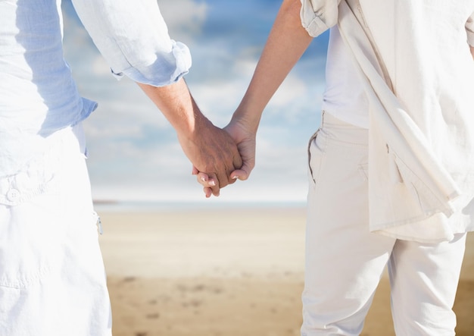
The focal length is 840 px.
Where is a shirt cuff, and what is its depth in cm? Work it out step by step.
Position in the image: (161, 67)
Opposite edges: (117, 79), (191, 58)
Span in the image = sqrt((191 - 117)**2 + (79 - 58)**2) = 77 px
Real span ~ 15.0 cm
Depth = focal length * real span / span in the image = 840 * 15.0 / 77 = 163.6 cm
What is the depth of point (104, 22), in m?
1.57
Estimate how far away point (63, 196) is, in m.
1.56
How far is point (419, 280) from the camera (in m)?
1.92
